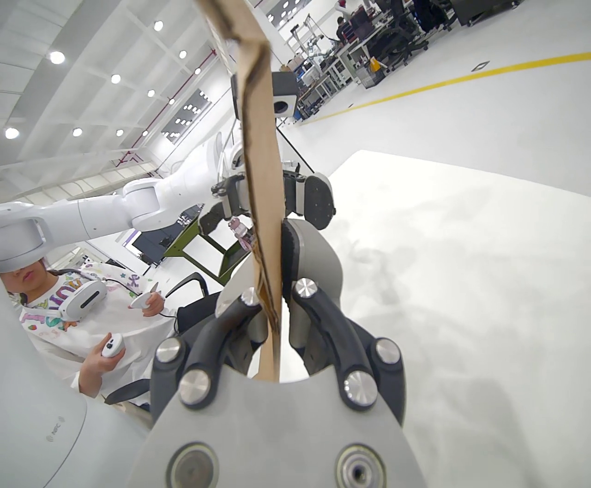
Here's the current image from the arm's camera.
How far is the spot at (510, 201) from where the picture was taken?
~252 mm
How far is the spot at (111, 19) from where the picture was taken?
~3309 mm
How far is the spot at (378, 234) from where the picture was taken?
~378 mm
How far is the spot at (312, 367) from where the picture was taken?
~82 mm
